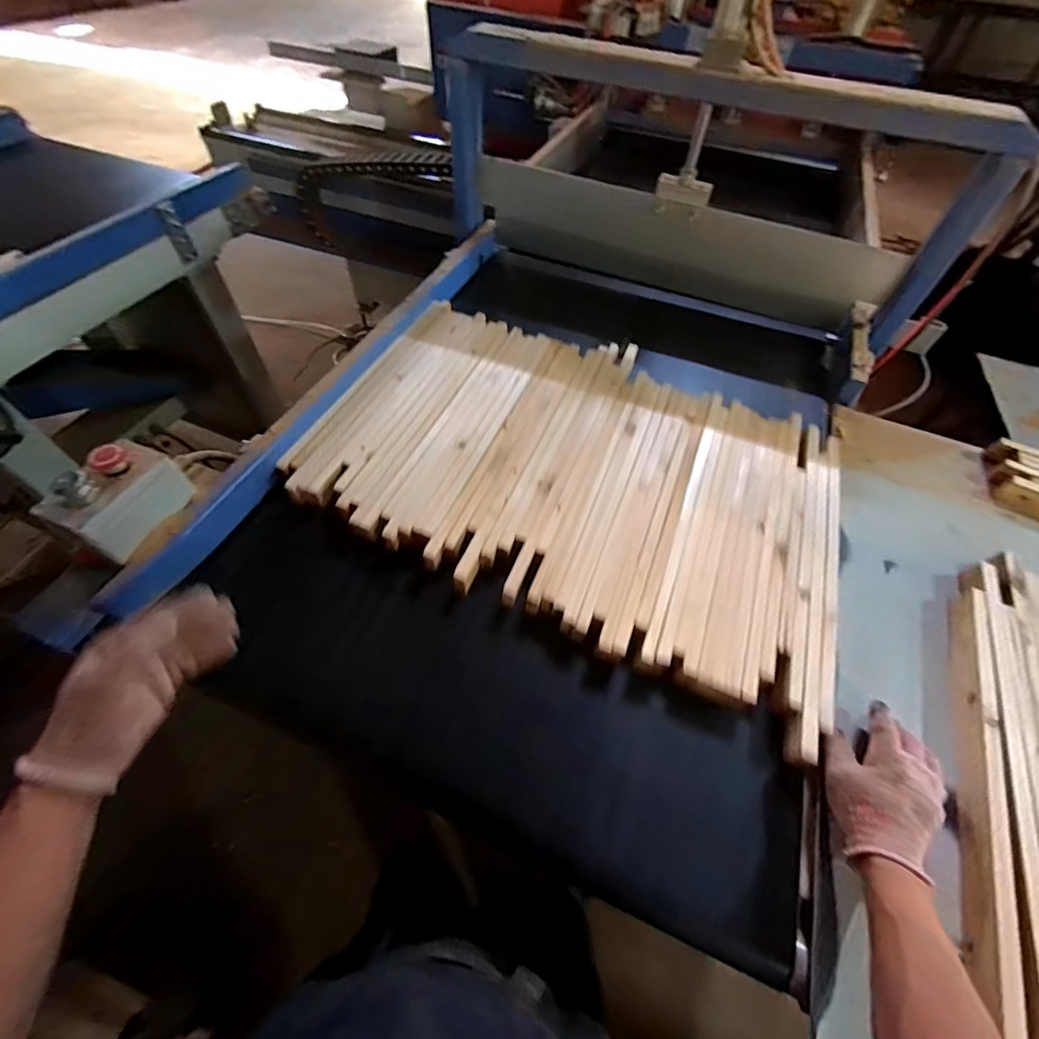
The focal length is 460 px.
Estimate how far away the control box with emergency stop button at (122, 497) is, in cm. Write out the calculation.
Edge pixels: (79, 540), (166, 455)
Actual size ≈ 14.6 cm
Size in the image = √((166 - 79)² + (540 - 455)²) = 122 px
Distance = focal length · actual size / size in the image = 460 · 14.6 / 122 = 55.0 cm
